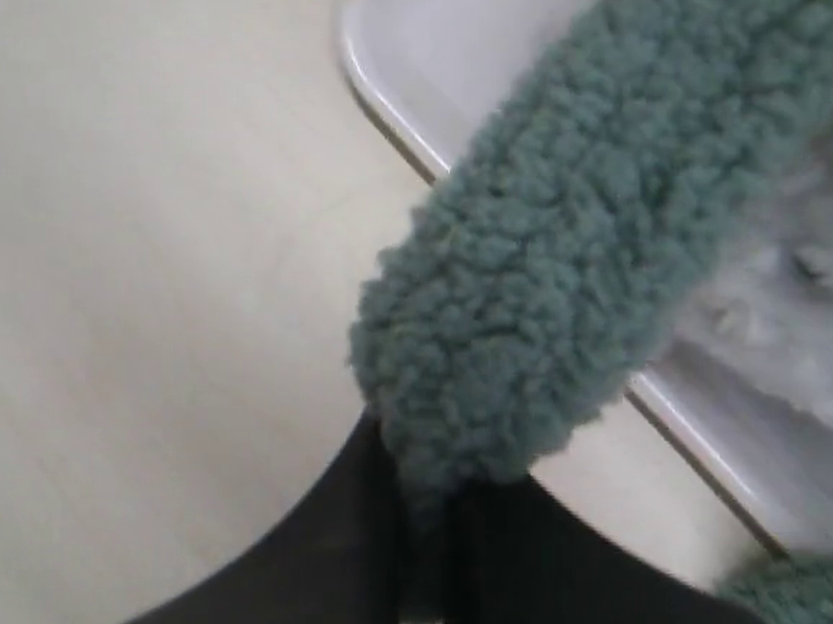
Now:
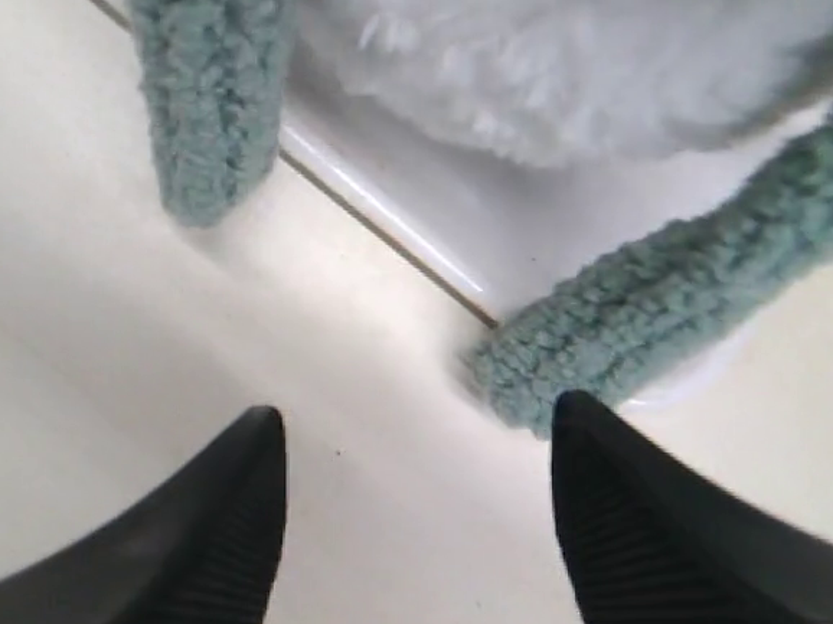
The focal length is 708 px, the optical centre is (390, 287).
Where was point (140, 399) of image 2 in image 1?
hidden
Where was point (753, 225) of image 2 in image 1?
out of view
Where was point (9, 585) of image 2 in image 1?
on the gripper
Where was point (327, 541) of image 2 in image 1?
out of view
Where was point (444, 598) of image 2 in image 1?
out of view
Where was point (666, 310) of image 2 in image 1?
out of view
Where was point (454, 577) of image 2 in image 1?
out of view
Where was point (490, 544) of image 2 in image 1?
out of view
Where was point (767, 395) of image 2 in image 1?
out of view
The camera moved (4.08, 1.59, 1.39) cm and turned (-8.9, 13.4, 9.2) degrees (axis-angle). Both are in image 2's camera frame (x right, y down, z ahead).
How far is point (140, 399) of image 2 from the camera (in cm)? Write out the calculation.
Match in image 1: hidden, so can't triangulate
Depth ≈ 18.6 cm
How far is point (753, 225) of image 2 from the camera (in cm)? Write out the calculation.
Match in image 1: out of view, so can't triangulate
Depth ≈ 12.9 cm
